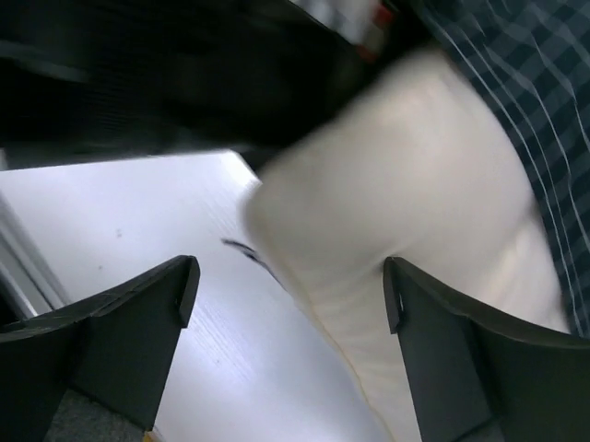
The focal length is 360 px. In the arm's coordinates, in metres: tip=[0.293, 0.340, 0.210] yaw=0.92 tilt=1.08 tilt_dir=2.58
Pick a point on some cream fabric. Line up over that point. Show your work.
Cream fabric: at (415, 177)
Where the gripper would land: (290, 265)
Error right in the picture ≈ 0.052 m
Error up in the picture ≈ 0.034 m
Picture right, in the arm's axes = (cos(yaw), sin(yaw)) = (cos(0.92), sin(0.92)) = (0.606, 0.796)
Picture up, in the arm's axes = (-sin(yaw), cos(yaw)) = (-0.796, 0.606)
Move = error right × picture right + error up × picture up = 0.052 × (0.606, 0.796) + 0.034 × (-0.796, 0.606) = (0.004, 0.062) m
New position = tip + move = (0.293, 0.340) + (0.004, 0.062) = (0.297, 0.402) m
Distance to move = √(0.004² + 0.062²) = 0.062 m
Lined up before the move (within 0.02 m)? 0.062 ≥ 0.02, so no
